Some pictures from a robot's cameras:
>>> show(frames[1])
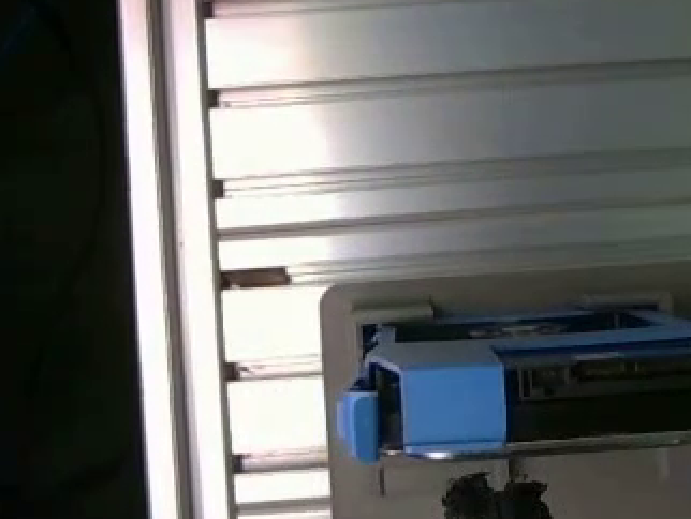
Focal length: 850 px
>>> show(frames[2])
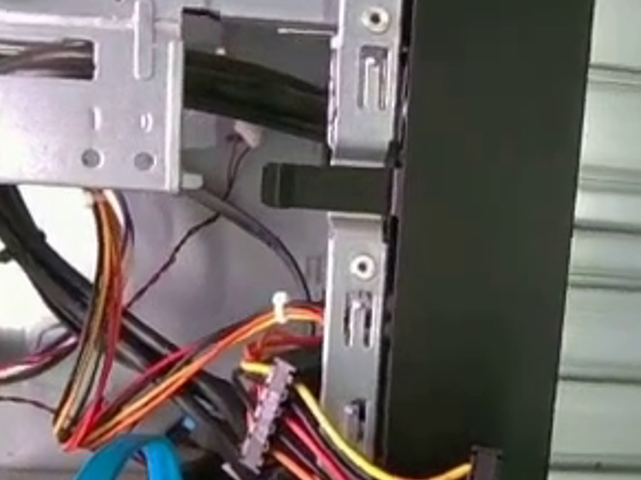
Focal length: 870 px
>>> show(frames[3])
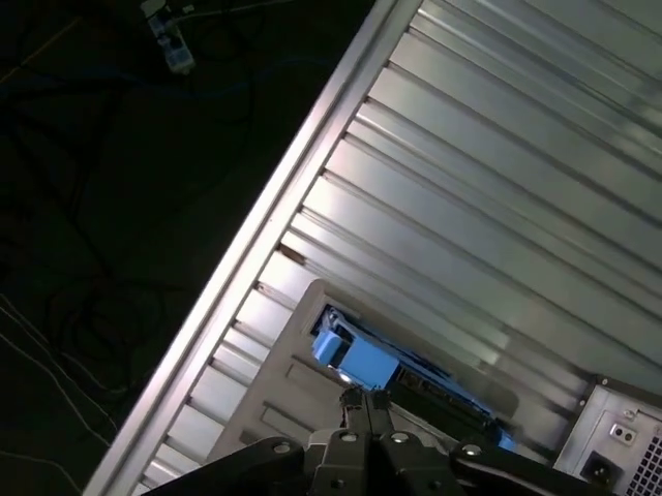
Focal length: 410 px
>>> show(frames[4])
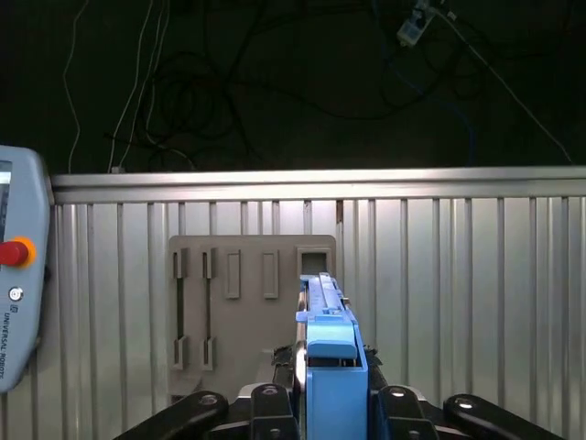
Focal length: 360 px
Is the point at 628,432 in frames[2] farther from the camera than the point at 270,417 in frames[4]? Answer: yes
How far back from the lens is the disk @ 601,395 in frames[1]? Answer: around 21.4 cm
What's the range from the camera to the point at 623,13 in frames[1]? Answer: around 36.1 cm
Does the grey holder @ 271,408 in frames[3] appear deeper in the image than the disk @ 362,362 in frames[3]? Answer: yes
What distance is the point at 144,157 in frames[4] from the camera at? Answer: around 132.3 cm
